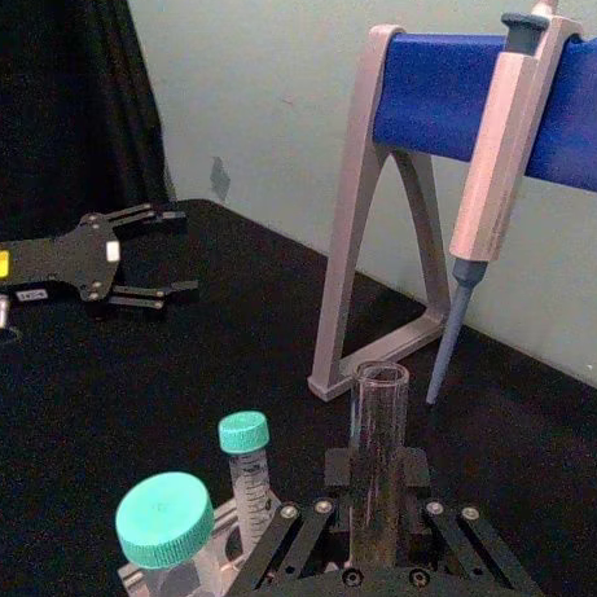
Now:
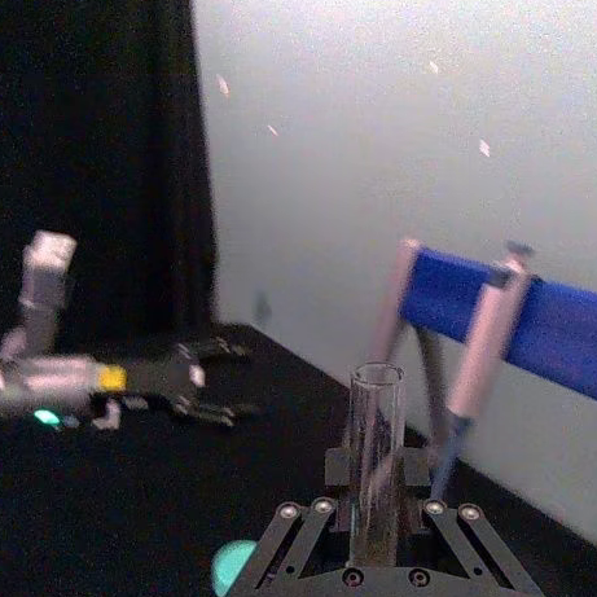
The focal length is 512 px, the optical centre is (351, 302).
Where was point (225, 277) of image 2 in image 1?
[174, 146]
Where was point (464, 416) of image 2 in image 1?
[467, 261]
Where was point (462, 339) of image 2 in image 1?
[463, 156]
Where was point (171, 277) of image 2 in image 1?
[111, 153]
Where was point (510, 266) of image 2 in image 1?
[537, 13]
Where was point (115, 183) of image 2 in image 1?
[11, 34]
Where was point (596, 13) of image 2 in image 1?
out of view
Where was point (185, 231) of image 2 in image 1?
[115, 92]
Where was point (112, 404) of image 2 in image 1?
[0, 300]
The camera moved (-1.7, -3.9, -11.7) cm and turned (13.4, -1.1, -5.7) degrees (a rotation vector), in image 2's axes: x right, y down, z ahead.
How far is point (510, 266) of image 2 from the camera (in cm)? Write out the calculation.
Same point in image 1: (537, 13)
Lens distortion: small
Without the rotation = (537, 13) rotated by (-13.4, 1.1, 5.7) degrees = (551, 171)
Parallax in y = 171 - 266 = -95 px
Pixels from centre = 171 - 302 = -131 px
Depth = (focal length · move down - pixels from centre · move ahead) / parallax = (512 · (-3.9) - (-131) · (-11.7)) / (-95) = (-1996.8 - 1532.7) / (-95) = -3529.5 / (-95) = 37.2 cm
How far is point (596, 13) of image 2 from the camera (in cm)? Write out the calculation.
Same point in image 1: out of view, so can't triangulate
Depth ≈ 41.6 cm
